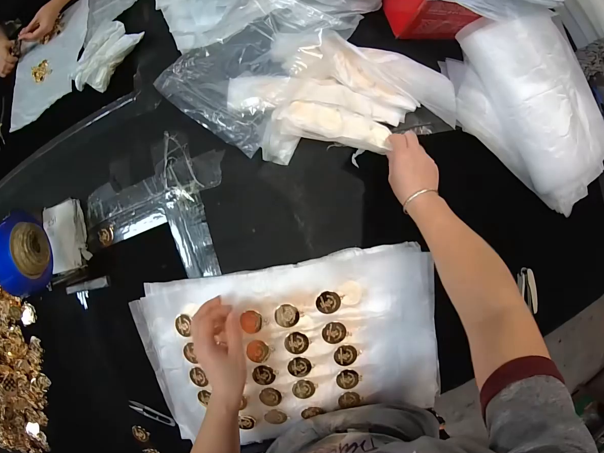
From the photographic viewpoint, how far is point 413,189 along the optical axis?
16.72 inches

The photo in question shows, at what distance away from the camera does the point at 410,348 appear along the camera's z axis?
1.545ft

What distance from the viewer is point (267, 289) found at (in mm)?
468

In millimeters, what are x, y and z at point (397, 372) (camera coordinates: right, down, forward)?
(161, 245, 468)

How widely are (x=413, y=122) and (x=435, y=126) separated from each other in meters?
0.042

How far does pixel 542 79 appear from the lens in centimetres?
37.2

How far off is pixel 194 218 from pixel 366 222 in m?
0.282

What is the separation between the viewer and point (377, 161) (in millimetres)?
498

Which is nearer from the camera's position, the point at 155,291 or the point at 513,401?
the point at 513,401

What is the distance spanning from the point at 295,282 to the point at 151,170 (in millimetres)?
311

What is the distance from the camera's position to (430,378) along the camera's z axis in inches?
18.45

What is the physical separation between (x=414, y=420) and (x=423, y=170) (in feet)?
1.281

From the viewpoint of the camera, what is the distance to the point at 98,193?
0.478m

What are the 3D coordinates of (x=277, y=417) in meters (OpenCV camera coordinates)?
(-0.048, 0.325, 0.462)

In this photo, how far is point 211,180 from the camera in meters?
0.496

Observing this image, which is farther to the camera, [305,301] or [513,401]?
[305,301]

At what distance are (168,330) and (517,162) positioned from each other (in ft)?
2.265

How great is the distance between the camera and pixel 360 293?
0.474m

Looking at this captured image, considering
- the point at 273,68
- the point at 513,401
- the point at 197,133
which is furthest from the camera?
the point at 197,133

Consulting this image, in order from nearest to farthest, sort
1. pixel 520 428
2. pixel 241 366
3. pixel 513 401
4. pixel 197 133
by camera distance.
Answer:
pixel 520 428, pixel 513 401, pixel 241 366, pixel 197 133

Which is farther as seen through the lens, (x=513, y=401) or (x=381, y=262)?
(x=381, y=262)

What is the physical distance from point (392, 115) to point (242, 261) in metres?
0.350

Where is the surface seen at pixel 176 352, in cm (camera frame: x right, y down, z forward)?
(-21.6, 20.7, 46.6)
